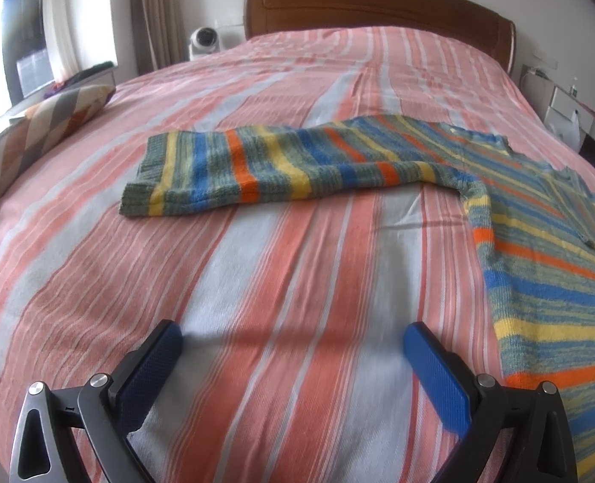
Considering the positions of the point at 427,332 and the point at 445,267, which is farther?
the point at 445,267

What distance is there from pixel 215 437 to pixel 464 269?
0.441 ft

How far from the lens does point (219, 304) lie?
103mm

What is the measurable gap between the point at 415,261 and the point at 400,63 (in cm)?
113.9

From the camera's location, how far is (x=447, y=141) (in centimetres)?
23.0

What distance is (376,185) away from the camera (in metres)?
0.15

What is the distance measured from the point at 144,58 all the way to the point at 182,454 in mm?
2372

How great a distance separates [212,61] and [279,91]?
55.1 centimetres

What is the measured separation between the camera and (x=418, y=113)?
28.9 cm

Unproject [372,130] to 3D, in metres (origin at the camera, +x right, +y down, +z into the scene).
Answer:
(0.072, -0.107, 0.228)

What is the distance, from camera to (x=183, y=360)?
85 mm

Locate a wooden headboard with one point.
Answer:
(380,7)

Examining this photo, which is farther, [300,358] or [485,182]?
[485,182]

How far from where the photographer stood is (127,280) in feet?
0.35

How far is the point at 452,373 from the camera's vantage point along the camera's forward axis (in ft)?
0.21

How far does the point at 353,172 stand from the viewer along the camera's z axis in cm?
14.7

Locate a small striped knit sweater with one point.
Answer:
(549,240)

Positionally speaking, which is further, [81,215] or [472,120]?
[472,120]

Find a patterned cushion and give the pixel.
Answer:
(51,117)

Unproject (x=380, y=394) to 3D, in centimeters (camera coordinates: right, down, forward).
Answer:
(3.0, 5.4, 7.8)
